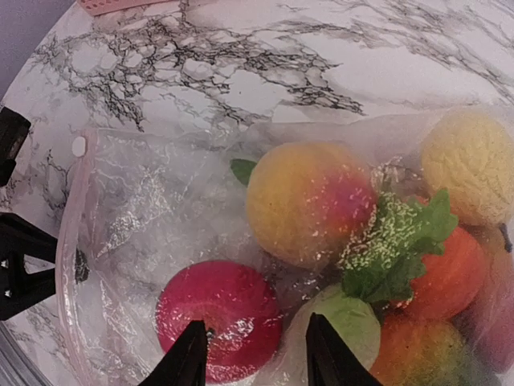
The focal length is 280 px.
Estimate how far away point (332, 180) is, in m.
0.130
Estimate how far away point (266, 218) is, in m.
0.142
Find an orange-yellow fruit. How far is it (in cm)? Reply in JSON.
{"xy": [311, 197], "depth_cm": 13.1}
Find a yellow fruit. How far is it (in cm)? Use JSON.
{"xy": [468, 150], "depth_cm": 12.0}
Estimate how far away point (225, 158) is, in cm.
22.4
